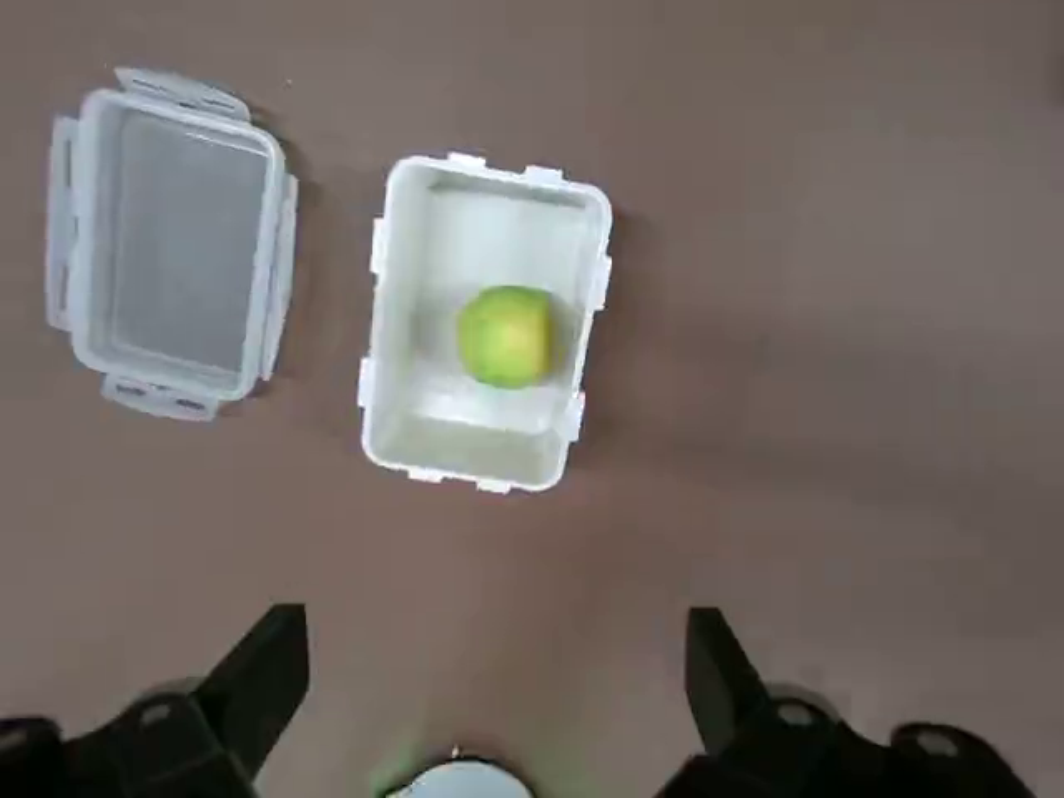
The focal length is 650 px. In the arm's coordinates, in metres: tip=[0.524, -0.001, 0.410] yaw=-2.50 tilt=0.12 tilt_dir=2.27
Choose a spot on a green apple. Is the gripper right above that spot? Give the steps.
Green apple: at (507, 338)
Spot straight below the gripper: (528, 363)
Error right in the picture ≈ -0.015 m
Error up in the picture ≈ 0.020 m
Picture right, in the arm's axes = (cos(yaw), sin(yaw)) = (cos(-2.50), sin(-2.50)) = (-0.801, -0.598)
Picture up, in the arm's axes = (-sin(yaw), cos(yaw)) = (0.598, -0.801)
Move = error right · picture right + error up · picture up = -0.015 · (-0.801, -0.598) + 0.020 · (0.598, -0.801) = (0.024, -0.007) m
New position = tip + move = (0.524, -0.001) + (0.024, -0.007) = (0.548, -0.008) m
Distance to move = √(0.024² + (-0.007)²) = 0.025 m
Lined up (within 0.02 m)? 0.025 ≥ 0.02, so no
